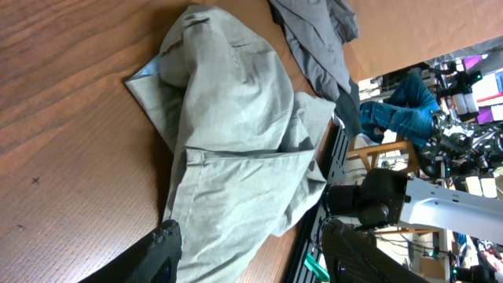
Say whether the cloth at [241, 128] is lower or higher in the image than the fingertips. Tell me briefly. In the image, the cloth at [241, 128] appears higher than the fingertips.
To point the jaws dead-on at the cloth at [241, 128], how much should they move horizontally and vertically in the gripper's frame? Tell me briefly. The gripper should go 1.4 cm left and 4.8 cm down.
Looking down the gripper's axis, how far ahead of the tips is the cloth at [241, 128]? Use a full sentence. Along the tool axis, the cloth at [241, 128] sits beyond the tool tip by 21.0 cm.
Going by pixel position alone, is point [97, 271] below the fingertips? Yes.
